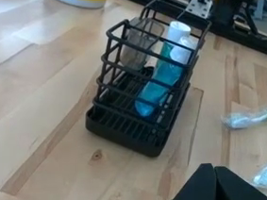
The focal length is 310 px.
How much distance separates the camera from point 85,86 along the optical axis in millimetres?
367

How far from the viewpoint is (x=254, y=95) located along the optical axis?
465 millimetres

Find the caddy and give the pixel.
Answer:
(140, 93)

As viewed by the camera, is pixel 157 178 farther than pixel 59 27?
No

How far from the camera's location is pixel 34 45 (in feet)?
1.411

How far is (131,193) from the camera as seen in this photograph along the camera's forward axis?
0.771ft

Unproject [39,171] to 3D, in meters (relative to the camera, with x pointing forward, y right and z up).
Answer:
(0.239, -0.069, -0.054)

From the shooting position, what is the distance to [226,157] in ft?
1.001

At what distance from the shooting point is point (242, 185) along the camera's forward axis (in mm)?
82

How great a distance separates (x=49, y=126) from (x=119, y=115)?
0.204 ft

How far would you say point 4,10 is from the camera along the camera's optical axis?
19.69 inches

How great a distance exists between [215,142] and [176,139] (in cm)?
4.7

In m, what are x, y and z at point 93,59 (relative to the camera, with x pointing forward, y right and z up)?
(0.433, -0.051, 0.053)

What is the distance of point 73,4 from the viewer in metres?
0.583

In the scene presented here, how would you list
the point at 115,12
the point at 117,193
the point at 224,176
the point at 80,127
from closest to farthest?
1. the point at 224,176
2. the point at 117,193
3. the point at 80,127
4. the point at 115,12

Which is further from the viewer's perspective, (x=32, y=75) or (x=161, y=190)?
(x=32, y=75)

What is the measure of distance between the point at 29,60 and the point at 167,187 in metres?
0.237
